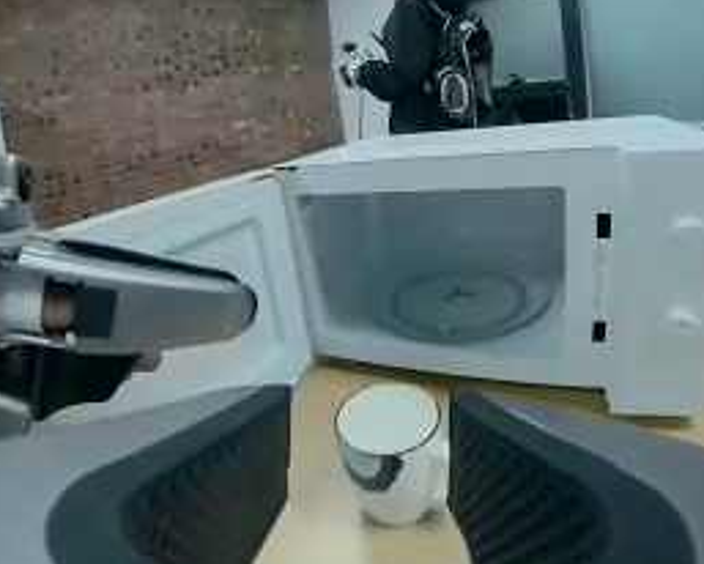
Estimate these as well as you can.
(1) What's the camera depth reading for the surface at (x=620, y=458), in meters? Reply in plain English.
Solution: It's 0.07 m away.
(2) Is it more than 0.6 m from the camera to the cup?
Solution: No
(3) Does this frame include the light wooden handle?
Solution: No
